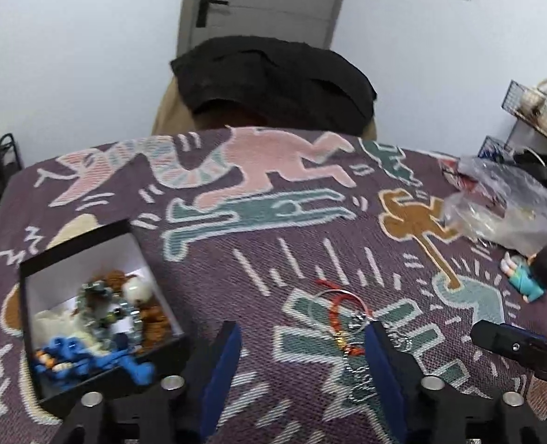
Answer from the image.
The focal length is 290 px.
what is the distance from camera to pixel column 419, row 75 minus the distance to pixel column 313, row 432
[cm] ~82.1 centimeters
what is the distance from camera to the patterned purple cloth near column 252, row 236 minus the distance to pixel column 318, row 428
[cm] ~13.8 centimeters
Identify the one closer to the camera: the small doll near column 532, row 274 or pixel column 363, row 52. the small doll near column 532, row 274
